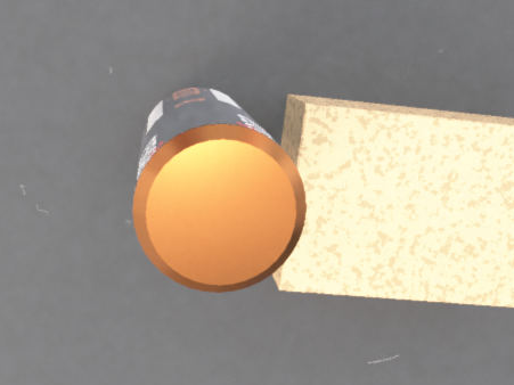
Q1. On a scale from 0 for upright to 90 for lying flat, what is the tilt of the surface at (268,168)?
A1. Around 90 deg

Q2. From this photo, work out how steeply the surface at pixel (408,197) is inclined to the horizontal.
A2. Around 0 deg

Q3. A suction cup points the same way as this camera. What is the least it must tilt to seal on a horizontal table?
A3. Around 16 deg

